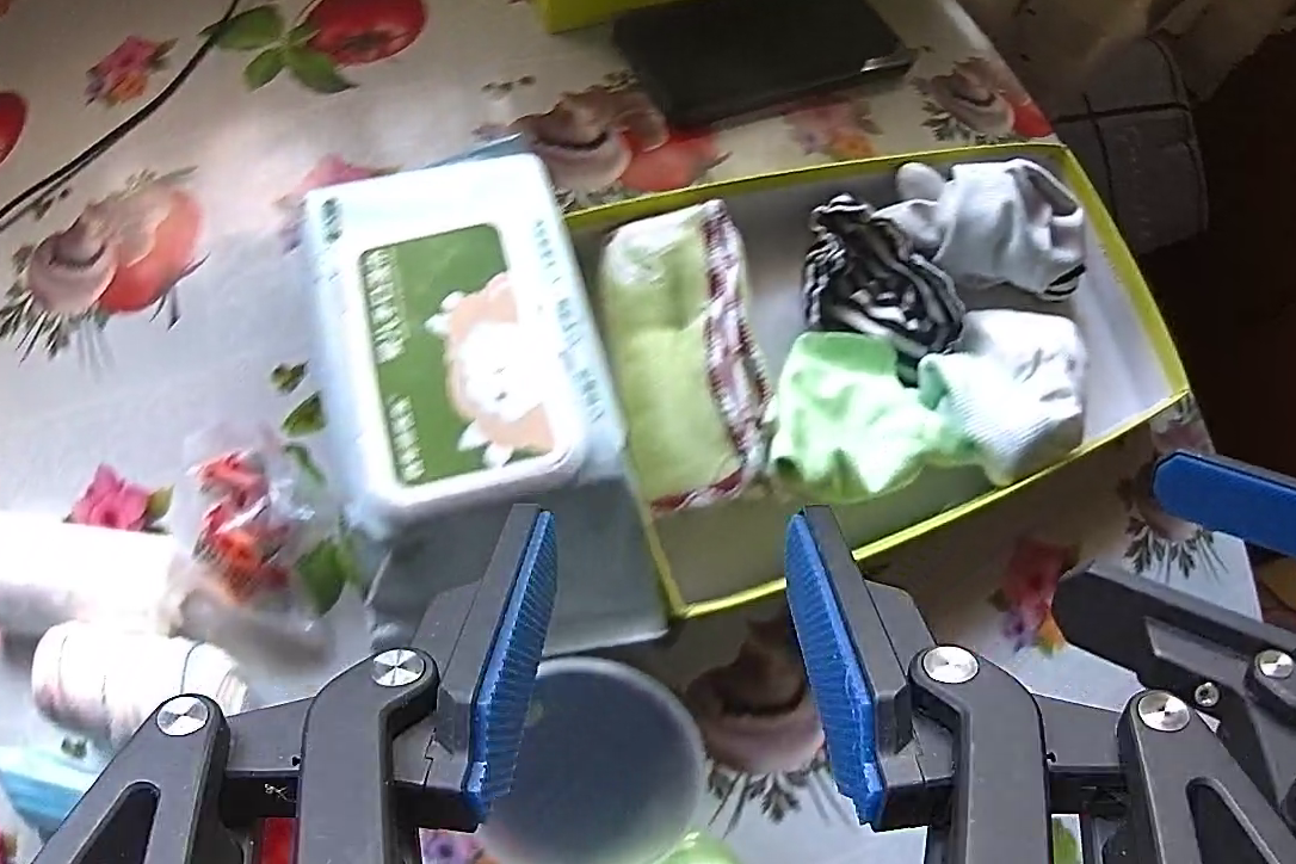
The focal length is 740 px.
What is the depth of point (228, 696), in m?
0.185
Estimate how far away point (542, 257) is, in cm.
23.3
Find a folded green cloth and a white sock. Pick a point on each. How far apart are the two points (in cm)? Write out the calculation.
Folded green cloth: at (670, 364), depth ~ 25.7 cm
White sock: at (1028, 388), depth ~ 27.0 cm
Difference in the image plane ~ 14.5 cm
Depth difference = 27.0 - 25.7 = 1.3 cm
Distance = sqrt(difference in the image plane**2 + depth difference**2) = sqrt(14.5**2 + 1.3**2) = 14.6 cm
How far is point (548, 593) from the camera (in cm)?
11.0
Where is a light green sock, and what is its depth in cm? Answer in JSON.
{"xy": [837, 412], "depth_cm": 26.9}
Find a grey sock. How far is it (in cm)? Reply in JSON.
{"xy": [1004, 215], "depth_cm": 28.3}
